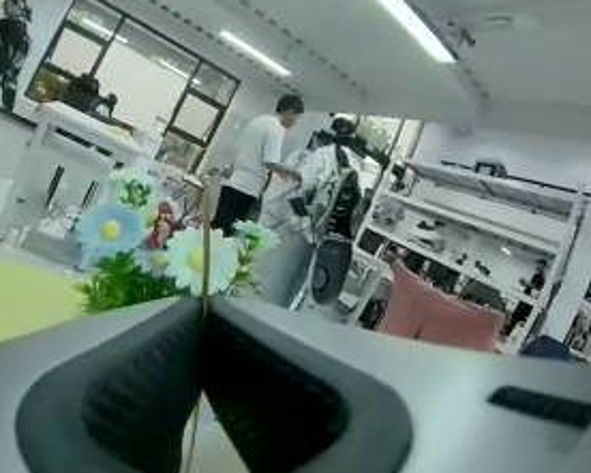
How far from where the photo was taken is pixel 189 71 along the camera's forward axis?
4.32m

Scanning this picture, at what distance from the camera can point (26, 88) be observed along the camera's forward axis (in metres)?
3.29

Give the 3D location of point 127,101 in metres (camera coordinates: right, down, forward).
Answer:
(-2.453, -1.940, 4.063)

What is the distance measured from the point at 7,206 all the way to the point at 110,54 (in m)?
3.59

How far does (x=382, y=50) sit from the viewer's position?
3644mm

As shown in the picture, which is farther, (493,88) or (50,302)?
(493,88)

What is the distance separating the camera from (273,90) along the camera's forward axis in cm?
482.9

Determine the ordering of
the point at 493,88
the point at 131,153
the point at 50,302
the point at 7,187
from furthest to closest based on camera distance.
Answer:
the point at 493,88, the point at 7,187, the point at 131,153, the point at 50,302

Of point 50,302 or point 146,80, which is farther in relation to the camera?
point 146,80

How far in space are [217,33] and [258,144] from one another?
303.4 centimetres

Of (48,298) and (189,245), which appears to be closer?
(189,245)

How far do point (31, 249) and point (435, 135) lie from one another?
21.096 ft

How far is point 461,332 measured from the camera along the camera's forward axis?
1.71m

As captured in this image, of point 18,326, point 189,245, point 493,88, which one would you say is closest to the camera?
point 189,245

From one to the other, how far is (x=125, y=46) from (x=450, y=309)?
493.9 centimetres

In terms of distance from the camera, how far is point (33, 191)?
209.4 centimetres

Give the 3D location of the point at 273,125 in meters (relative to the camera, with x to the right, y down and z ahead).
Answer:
(-0.148, -0.835, 2.383)

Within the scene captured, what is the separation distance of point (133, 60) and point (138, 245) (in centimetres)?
505.0

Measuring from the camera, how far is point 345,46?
3887mm

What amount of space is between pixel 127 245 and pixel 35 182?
3047mm

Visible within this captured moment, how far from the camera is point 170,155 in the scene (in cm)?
459.9

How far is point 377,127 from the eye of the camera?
18.625 feet

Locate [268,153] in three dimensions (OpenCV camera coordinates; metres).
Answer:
(-0.186, -0.617, 2.396)
